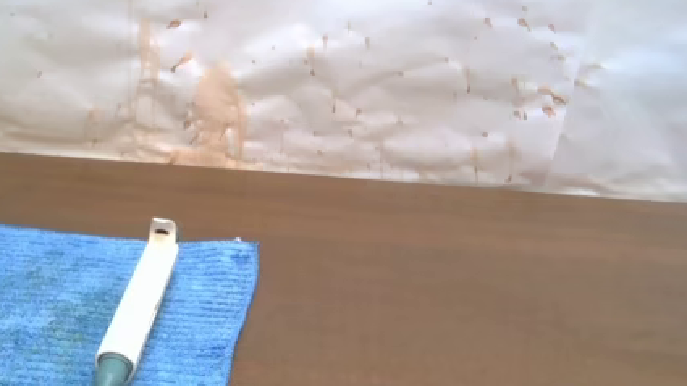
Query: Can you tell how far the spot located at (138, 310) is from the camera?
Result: 33.9 cm.
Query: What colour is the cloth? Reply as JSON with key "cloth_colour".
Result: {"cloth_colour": "blue"}
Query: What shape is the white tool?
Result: Long and narrow
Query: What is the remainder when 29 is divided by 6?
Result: The remainder is 5.
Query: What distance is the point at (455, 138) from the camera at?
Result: 62.5 cm.
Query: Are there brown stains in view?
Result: Yes, there are.
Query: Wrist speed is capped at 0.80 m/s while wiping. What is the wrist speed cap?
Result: 0.80 m/s
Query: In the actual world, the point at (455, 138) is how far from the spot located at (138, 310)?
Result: 41.4 cm.
